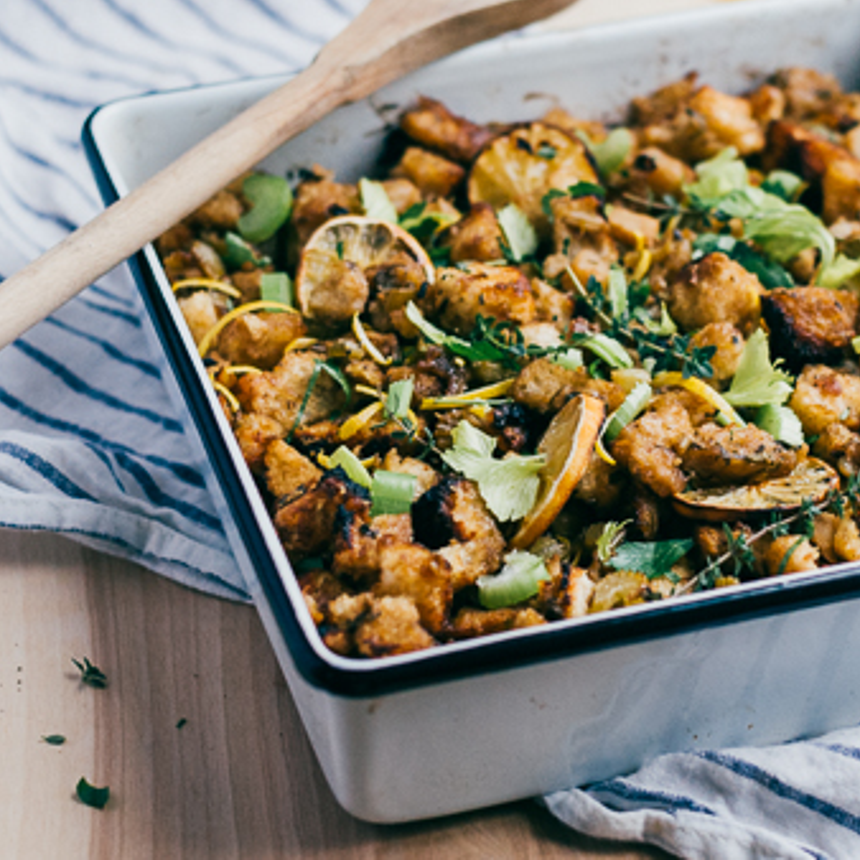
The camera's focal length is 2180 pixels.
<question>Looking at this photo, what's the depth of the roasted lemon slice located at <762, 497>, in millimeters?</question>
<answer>575 millimeters from the camera.</answer>
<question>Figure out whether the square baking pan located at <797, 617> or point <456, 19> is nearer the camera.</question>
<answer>Looks like the square baking pan located at <797, 617>.</answer>
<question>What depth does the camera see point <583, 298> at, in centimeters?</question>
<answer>Around 64.0 centimeters.</answer>
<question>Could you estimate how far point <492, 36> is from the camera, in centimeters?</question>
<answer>Roughly 70.8 centimeters.</answer>
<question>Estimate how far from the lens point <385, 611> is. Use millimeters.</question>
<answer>Approximately 534 millimeters.</answer>
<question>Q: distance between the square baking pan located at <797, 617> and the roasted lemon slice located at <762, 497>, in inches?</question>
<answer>Roughly 2.1 inches in a straight line.</answer>
